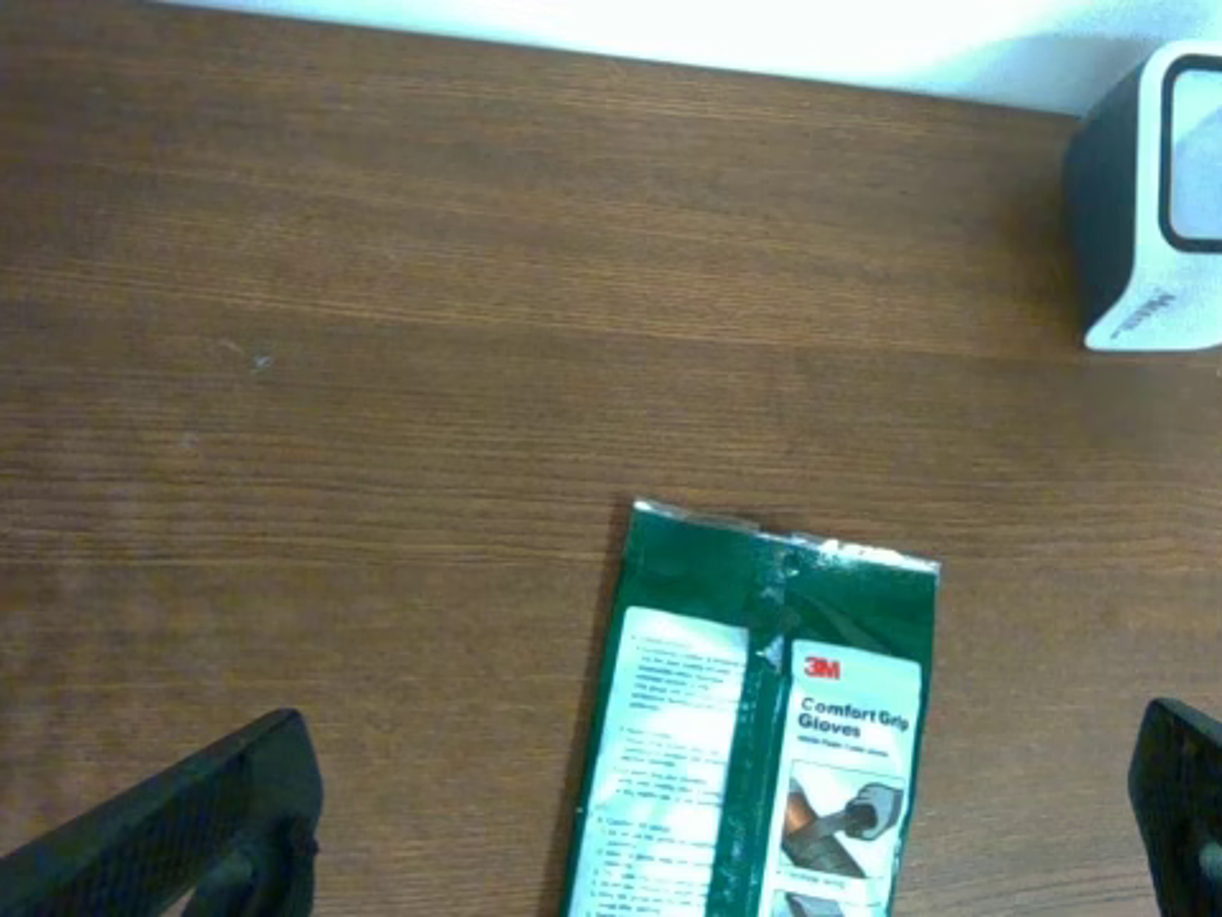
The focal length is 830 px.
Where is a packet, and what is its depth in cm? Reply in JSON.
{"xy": [754, 742], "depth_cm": 33.6}
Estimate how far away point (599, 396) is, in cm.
36.4
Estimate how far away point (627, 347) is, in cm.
37.2
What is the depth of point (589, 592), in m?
0.341
